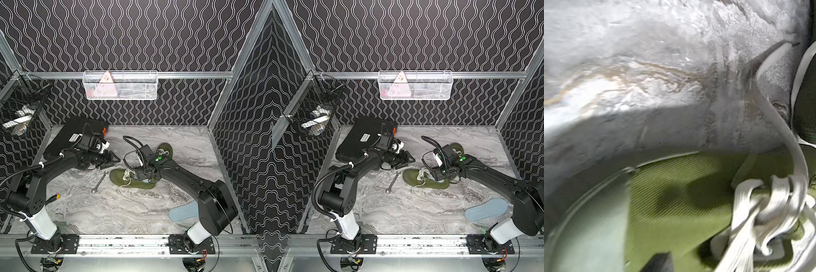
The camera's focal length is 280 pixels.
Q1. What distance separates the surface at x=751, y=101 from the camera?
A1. Approximately 24.7 centimetres.

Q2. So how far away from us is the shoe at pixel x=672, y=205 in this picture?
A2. That's 17.1 centimetres.

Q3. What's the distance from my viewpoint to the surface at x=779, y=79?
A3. 26.5 centimetres from the camera.

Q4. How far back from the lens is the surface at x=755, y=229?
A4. Depth: 17.4 centimetres.

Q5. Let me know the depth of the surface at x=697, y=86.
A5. 21.0 centimetres from the camera.

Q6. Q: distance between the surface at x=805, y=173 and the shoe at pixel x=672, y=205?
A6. Close to 9.0 centimetres.

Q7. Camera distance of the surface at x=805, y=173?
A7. 18.2 centimetres.

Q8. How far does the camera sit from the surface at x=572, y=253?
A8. Around 16.3 centimetres.

